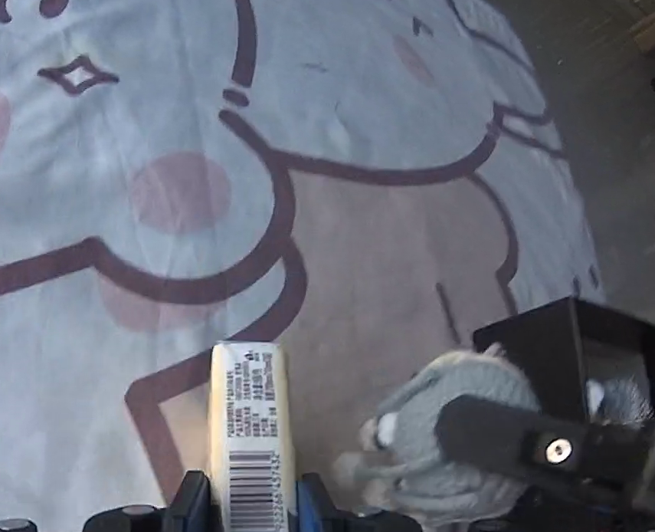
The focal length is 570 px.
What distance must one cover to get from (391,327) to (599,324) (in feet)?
0.47

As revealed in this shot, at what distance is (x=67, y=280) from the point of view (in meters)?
0.20

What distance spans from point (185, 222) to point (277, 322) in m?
0.06

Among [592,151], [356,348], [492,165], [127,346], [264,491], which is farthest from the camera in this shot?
[592,151]

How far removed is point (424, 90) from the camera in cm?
39.2

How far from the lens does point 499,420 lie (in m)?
0.14

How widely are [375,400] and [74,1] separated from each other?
0.25m

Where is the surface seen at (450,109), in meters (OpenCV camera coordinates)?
(0.091, -0.115, 0.402)

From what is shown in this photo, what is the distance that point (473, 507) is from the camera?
0.520 feet

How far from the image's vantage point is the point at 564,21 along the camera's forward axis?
1.30 metres

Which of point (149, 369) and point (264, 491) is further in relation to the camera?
point (149, 369)

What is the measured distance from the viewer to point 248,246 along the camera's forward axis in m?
0.25

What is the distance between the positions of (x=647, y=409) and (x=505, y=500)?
1.006 ft

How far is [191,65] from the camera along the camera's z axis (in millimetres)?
277

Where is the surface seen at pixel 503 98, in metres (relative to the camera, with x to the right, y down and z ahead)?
(0.154, -0.147, 0.466)

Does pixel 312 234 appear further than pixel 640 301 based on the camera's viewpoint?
No

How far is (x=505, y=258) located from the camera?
370mm

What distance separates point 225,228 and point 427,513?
5.76 inches

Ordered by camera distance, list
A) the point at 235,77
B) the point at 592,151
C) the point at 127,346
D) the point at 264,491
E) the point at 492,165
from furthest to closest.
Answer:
the point at 592,151 > the point at 492,165 > the point at 235,77 > the point at 127,346 > the point at 264,491

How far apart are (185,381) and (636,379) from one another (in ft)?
1.19

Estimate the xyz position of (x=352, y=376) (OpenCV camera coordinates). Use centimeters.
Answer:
(1.2, 5.0, 25.8)

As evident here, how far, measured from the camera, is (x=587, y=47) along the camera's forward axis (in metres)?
1.33

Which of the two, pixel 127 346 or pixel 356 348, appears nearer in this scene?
pixel 127 346
